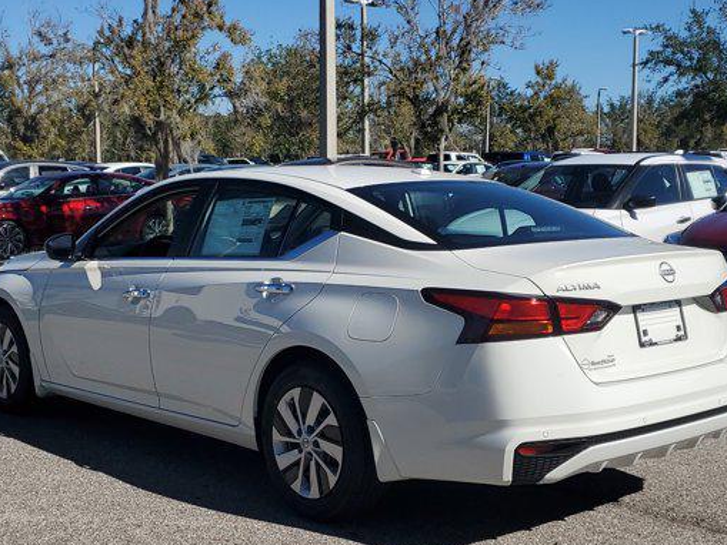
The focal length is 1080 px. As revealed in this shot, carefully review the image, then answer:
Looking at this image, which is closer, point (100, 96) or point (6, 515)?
point (6, 515)

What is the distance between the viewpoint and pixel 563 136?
63124mm

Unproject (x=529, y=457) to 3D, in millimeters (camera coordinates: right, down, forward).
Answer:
(638, 713, 4160)

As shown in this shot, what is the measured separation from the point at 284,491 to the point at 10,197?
15.5m

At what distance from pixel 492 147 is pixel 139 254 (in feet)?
213

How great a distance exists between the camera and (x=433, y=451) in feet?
14.1

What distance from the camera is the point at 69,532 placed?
15.3 feet

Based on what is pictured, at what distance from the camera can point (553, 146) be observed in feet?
204

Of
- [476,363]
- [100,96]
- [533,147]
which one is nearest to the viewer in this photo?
[476,363]

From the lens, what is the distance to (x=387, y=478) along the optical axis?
447cm

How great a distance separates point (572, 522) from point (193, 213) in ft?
8.12

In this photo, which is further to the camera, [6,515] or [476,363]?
[6,515]

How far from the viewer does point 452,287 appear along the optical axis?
4.30 meters

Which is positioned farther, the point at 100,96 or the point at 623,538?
the point at 100,96

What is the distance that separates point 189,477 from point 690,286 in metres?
2.67

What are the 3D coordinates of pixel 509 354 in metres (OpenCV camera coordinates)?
(0.56, 0.32, 4.15)

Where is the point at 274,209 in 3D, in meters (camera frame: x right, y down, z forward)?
(-0.43, -0.31, 5.28)

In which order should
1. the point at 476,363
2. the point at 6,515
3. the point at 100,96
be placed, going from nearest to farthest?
the point at 476,363
the point at 6,515
the point at 100,96

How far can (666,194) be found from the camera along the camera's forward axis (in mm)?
12448

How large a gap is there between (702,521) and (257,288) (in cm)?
225

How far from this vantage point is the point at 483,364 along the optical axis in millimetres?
4156

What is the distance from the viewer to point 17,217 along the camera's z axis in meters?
18.8

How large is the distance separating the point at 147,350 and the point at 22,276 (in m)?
1.55
